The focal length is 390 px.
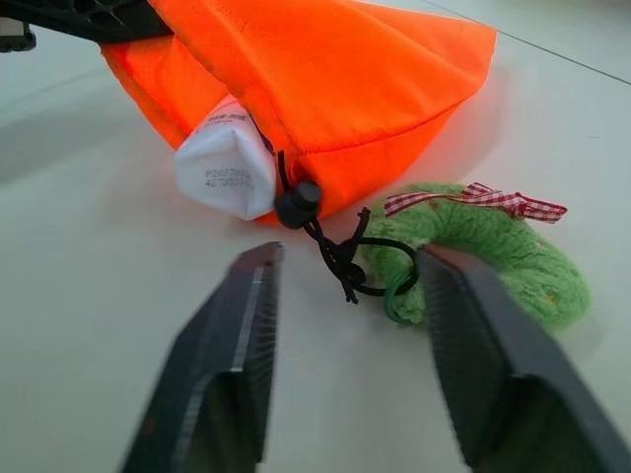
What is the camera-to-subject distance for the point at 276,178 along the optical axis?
136 mm

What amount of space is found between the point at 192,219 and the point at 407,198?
9.6 cm

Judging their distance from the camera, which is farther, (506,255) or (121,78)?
(121,78)

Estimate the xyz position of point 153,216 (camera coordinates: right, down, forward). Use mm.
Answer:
(-73, -9, 180)

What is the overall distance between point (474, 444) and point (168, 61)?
0.594ft

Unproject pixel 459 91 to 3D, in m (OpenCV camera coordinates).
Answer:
(0.071, -0.069, 0.184)

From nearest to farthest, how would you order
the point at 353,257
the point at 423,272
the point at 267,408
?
the point at 267,408 < the point at 423,272 < the point at 353,257

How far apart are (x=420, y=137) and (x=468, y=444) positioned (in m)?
0.13

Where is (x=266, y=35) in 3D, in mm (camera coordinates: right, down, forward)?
(-16, -75, 144)

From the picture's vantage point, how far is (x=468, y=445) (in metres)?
0.07

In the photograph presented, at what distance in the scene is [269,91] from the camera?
5.23 inches

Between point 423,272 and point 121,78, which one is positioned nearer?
point 423,272

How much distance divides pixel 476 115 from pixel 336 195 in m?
0.12

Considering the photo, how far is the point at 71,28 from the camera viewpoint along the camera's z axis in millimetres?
166

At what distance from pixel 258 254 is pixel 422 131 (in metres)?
0.11

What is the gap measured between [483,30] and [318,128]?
143mm

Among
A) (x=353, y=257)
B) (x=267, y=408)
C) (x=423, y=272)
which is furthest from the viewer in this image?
(x=353, y=257)

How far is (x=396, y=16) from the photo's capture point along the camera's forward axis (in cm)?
19.4

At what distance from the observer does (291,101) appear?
0.14m

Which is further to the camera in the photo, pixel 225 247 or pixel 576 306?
pixel 225 247

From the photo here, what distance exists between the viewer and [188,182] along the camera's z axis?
14.5cm

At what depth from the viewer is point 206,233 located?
169mm

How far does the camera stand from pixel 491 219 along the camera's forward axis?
13.5 cm
